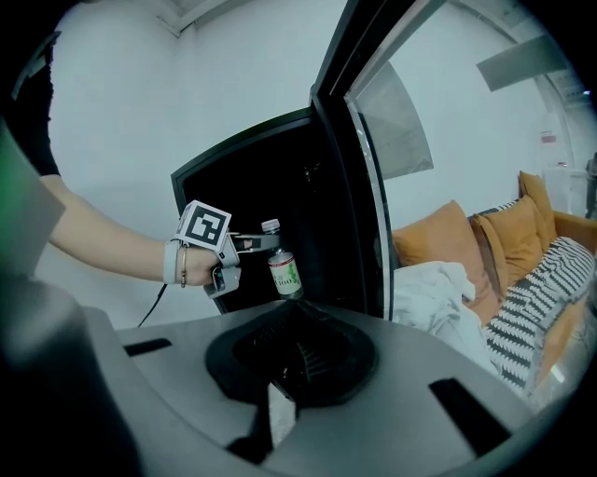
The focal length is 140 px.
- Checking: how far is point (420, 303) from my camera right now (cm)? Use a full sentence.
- Point (420, 303) lies at roughly 29.6 centimeters from the camera.
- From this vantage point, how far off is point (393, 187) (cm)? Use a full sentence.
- The distance between the lens and point (393, 187) is 49.4 centimeters.
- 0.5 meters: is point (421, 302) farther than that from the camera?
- No.
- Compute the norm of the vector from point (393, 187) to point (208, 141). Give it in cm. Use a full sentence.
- Measured point to point, point (393, 187) and point (208, 141) are 82.4 centimeters apart.
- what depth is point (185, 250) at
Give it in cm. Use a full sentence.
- Point (185, 250) sits 18.7 centimeters from the camera.
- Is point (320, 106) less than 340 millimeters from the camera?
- Yes.
